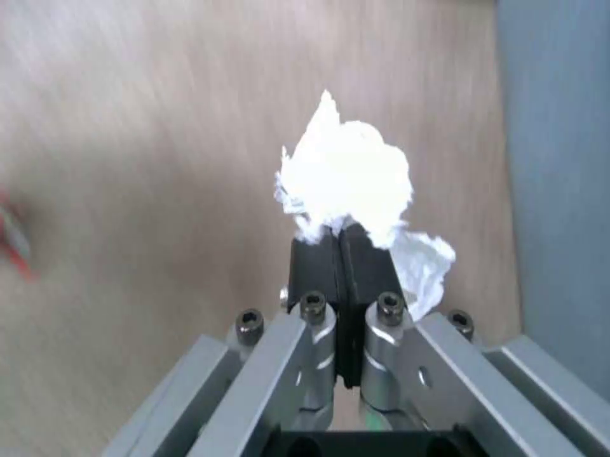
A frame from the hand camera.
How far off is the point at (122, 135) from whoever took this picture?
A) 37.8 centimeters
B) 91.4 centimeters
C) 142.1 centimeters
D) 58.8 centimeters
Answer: A
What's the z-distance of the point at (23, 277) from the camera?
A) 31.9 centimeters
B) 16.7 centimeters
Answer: A
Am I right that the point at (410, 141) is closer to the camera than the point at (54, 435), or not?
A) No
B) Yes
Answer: A
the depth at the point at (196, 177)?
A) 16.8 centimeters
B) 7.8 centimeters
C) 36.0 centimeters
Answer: C
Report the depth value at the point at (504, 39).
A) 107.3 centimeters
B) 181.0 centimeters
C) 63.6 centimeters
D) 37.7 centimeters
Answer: D
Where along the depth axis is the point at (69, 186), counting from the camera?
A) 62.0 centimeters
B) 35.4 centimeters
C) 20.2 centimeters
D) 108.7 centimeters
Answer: B
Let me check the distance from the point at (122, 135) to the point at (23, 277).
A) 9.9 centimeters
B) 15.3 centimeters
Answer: B
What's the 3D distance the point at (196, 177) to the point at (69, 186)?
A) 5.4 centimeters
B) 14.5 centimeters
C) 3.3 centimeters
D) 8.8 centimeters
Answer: B
